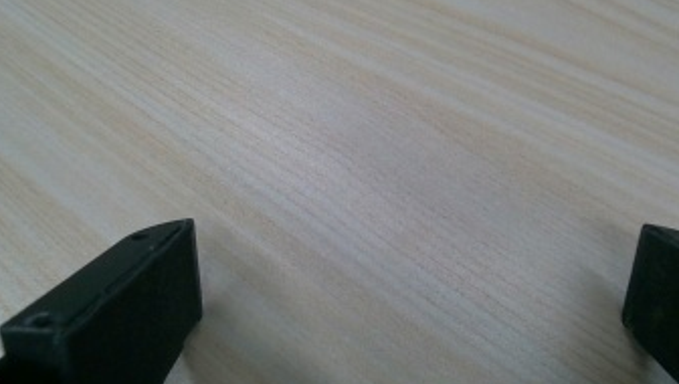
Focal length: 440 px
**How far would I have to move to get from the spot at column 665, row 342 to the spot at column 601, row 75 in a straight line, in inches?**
3.3 inches

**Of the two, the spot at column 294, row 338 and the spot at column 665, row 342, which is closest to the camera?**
the spot at column 665, row 342

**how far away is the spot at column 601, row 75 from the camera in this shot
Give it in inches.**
4.9 inches

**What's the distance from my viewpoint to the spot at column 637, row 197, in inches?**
4.2 inches

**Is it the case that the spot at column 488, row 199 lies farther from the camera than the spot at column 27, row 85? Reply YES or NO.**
NO

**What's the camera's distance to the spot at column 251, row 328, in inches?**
3.8 inches

